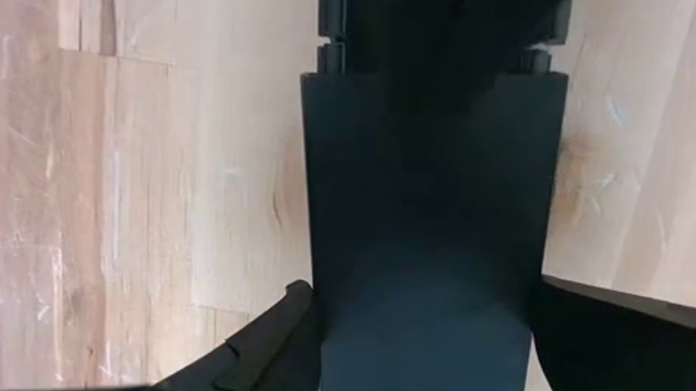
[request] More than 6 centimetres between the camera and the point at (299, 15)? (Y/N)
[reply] Y
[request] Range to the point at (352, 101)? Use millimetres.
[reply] approx. 89 millimetres
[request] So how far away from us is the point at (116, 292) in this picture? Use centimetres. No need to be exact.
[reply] approx. 15 centimetres
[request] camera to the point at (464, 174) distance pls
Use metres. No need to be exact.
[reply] approx. 0.09 metres
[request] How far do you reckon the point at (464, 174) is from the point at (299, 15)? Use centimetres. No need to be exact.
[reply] approx. 6 centimetres
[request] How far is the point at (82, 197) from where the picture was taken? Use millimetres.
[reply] approx. 144 millimetres
